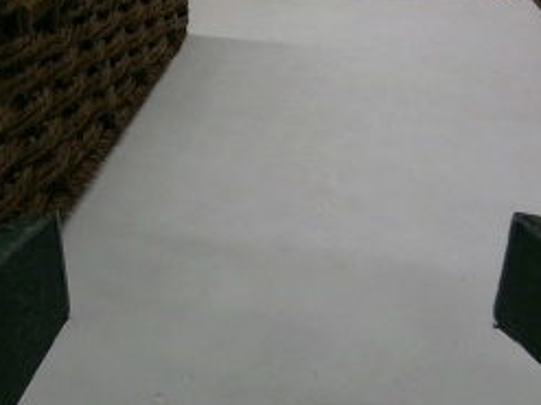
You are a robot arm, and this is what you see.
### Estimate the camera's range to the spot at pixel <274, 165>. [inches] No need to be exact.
Close to 9 in.

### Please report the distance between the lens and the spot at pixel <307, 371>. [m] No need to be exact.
Depth: 0.16 m.

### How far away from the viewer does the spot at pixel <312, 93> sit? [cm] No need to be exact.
The camera is 29 cm from the spot at pixel <312, 93>.

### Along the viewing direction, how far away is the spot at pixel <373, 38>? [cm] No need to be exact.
About 36 cm.

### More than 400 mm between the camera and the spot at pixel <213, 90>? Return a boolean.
false

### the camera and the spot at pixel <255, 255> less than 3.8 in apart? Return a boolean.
false

